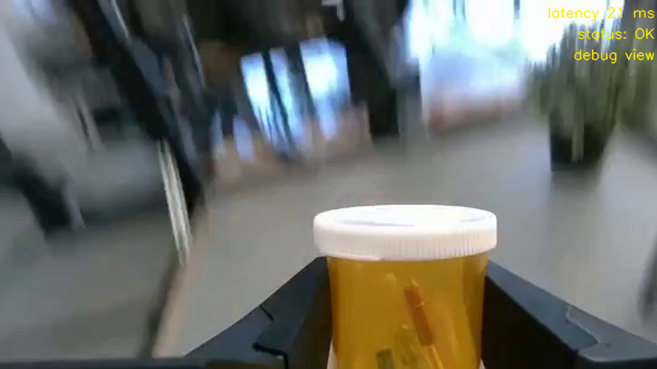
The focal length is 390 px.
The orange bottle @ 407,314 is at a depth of 8 cm.
